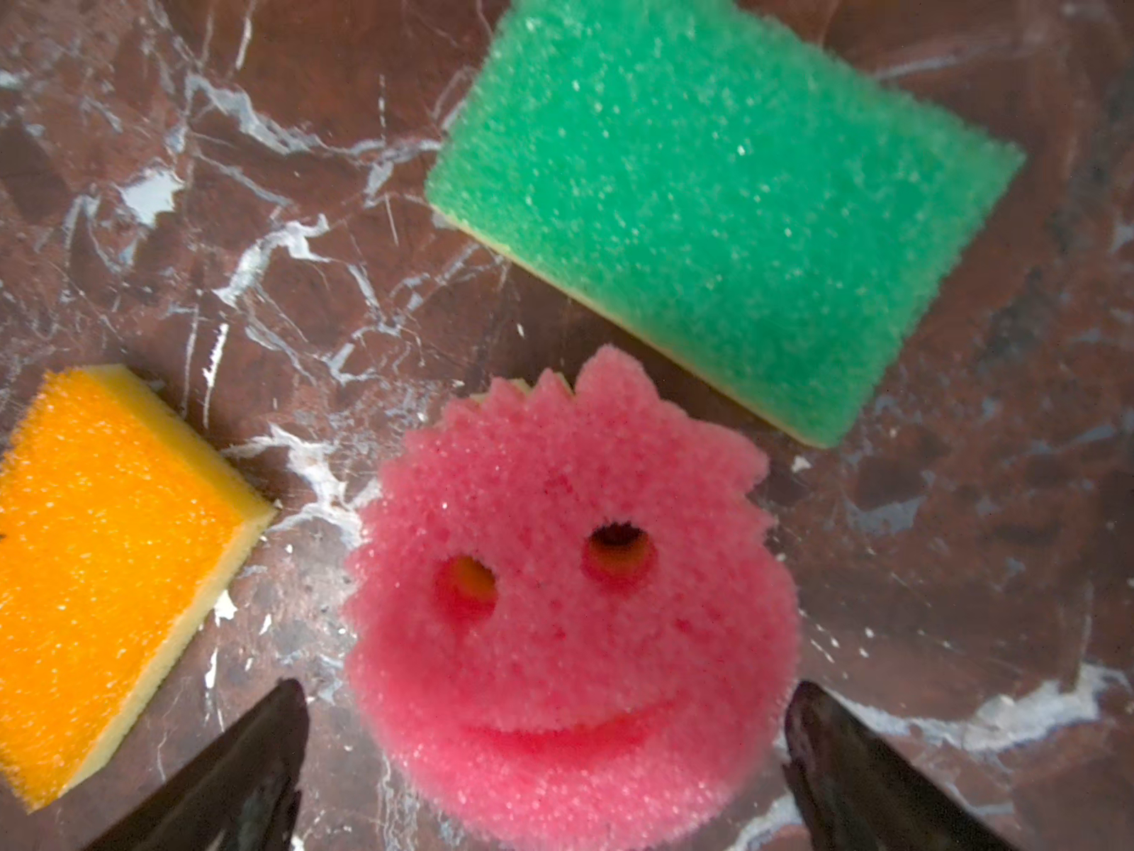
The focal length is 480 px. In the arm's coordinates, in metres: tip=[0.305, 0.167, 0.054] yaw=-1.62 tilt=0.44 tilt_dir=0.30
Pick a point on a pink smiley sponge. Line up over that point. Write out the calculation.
Pink smiley sponge: at (570, 589)
Spot straight below the gripper: (551, 677)
Error right in the image ≈ 0.003 m
Error up in the image ≈ 0.018 m
Image right, in the arm's axes = (cos(yaw), sin(yaw)) = (cos(-1.62), sin(-1.62)) = (-0.049, -0.999)
Image up, in the arm's axes = (-sin(yaw), cos(yaw)) = (0.999, -0.049)
Move = error right × image right + error up × image up = 0.003 × (-0.049, -0.999) + 0.018 × (0.999, -0.049) = (0.018, -0.004) m
Goal = tip + move = (0.305, 0.167) + (0.018, -0.004) = (0.323, 0.163) m
Distance to move = √(0.018² + (-0.004)²) = 0.018 m
Lined up before the move (within 0.02 m)? 0.018 < 0.02, so yes
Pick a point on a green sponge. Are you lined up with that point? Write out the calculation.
Green sponge: at (716, 199)
Spot straight below the gripper: (551, 677)
Error right in the image ≈ 0.034 m
Error up in the image ≈ 0.099 m
Image right, in the arm's axes = (cos(yaw), sin(yaw)) = (cos(-1.62), sin(-1.62)) = (-0.049, -0.999)
Image up, in the arm's axes = (-sin(yaw), cos(yaw)) = (0.999, -0.049)
Move = error right × image right + error up × image up = 0.034 × (-0.049, -0.999) + 0.099 × (0.999, -0.049) = (0.097, -0.039) m
Goal = tip + move = (0.305, 0.167) + (0.097, -0.039) = (0.402, 0.128) m
Distance to move = √(0.097² + (-0.039)²) = 0.105 m
Lined up (within 0.02 m)? 0.105 ≥ 0.02, so no
